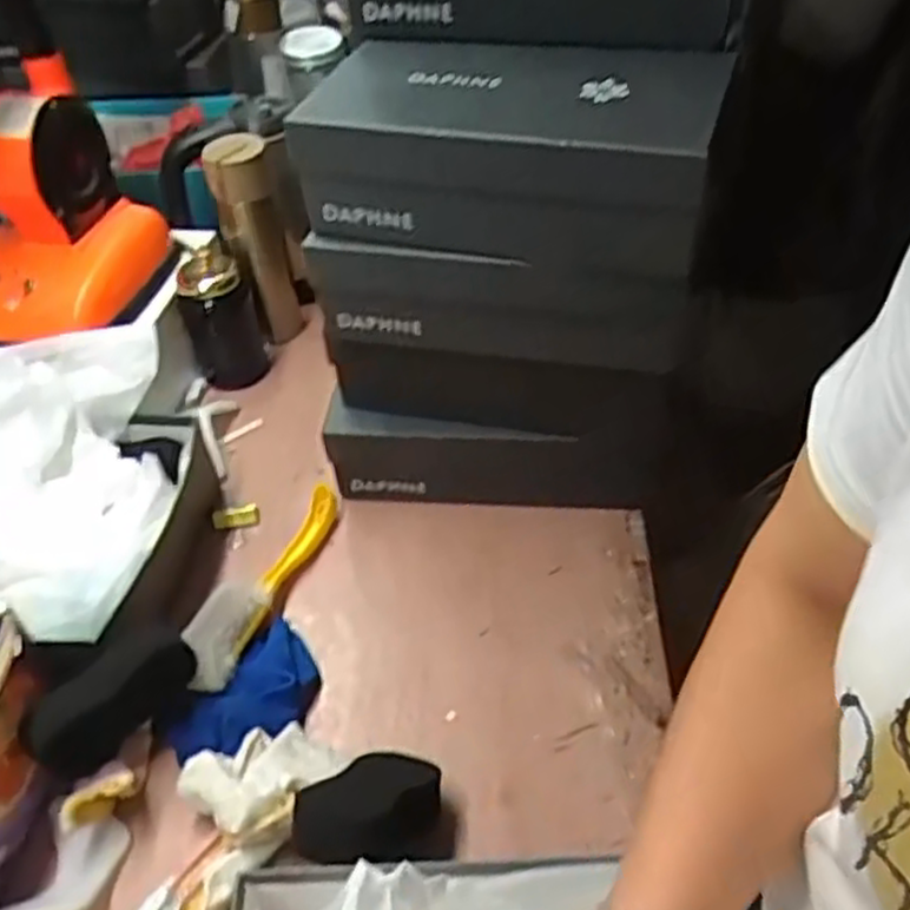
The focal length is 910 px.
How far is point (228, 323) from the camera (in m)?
0.98
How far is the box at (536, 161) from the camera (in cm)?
67.6
